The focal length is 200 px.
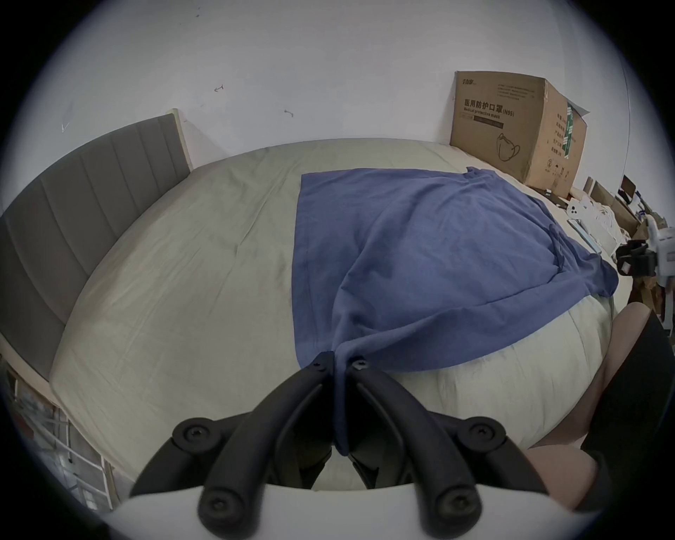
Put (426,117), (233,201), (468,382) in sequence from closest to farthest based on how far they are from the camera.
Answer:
(468,382), (233,201), (426,117)

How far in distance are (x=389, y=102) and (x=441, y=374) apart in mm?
1167

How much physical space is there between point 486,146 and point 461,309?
3.353 ft

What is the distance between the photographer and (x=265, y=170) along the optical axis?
52.7cm

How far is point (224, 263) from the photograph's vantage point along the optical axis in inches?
9.57

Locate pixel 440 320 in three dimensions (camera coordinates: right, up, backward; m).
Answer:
(0.089, -0.042, -0.155)

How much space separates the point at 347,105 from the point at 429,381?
1119mm

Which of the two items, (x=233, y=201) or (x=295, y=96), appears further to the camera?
(x=295, y=96)

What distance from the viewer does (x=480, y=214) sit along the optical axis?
0.297m

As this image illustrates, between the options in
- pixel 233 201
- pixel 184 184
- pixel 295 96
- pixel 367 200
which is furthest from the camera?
pixel 295 96

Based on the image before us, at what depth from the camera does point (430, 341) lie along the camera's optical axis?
14.7cm

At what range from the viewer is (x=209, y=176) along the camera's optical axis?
23.56 inches

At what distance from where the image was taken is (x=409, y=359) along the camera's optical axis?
0.455 feet

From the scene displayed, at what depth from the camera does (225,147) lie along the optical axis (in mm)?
814

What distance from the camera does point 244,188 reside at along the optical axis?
1.407ft

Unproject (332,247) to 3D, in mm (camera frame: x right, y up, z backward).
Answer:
(-7, 29, -246)

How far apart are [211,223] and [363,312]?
0.329m

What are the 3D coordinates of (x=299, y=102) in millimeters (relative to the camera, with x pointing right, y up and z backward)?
(-185, 818, -738)

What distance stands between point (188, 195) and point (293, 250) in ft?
1.664

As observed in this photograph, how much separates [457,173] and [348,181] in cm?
33.0

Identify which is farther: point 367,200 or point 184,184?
point 184,184

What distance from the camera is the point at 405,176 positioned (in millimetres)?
405

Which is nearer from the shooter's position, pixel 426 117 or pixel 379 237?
pixel 379 237
